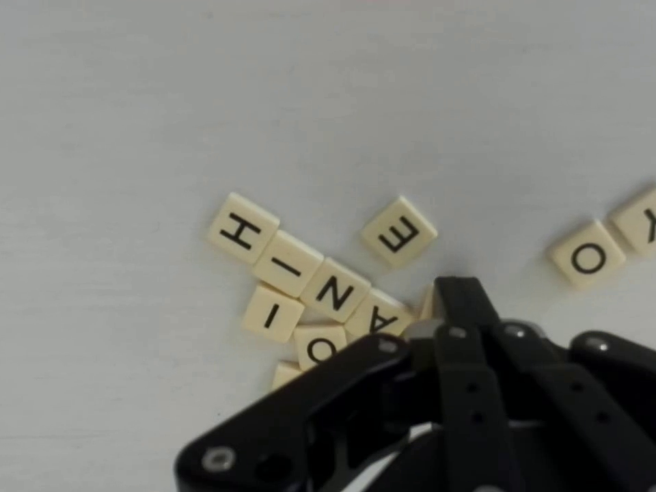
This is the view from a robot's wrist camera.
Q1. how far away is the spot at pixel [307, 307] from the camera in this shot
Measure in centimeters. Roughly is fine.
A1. I'd estimate 18 cm.

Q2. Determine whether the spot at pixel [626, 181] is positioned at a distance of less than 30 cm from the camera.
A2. yes

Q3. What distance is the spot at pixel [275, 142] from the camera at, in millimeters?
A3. It's 158 mm away.

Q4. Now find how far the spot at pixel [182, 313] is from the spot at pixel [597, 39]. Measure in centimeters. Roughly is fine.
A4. I'd say 16 cm.

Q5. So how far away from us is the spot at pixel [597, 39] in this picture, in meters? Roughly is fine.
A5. I'd estimate 0.14 m.

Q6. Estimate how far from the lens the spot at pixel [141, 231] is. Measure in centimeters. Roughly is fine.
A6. That's 18 cm.

